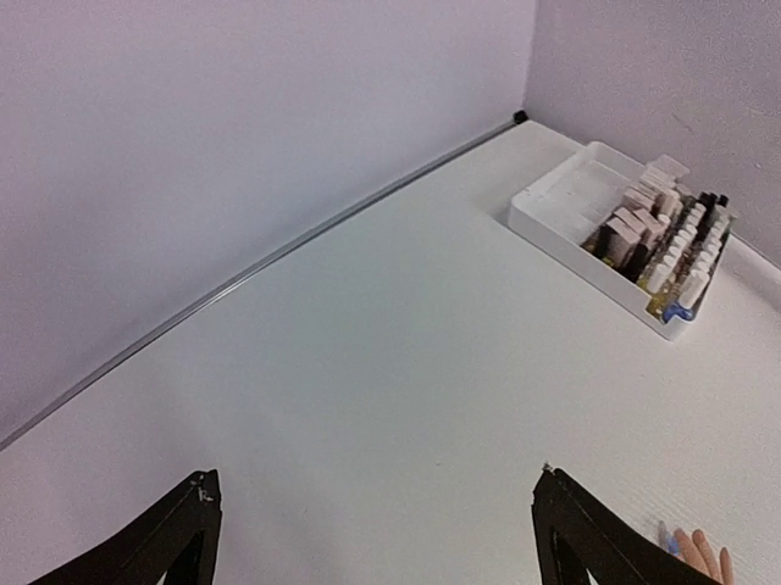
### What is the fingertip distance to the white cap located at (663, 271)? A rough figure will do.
408 mm

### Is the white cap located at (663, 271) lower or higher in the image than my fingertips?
higher

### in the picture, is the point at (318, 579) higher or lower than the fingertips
lower

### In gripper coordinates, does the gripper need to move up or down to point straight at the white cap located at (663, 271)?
down

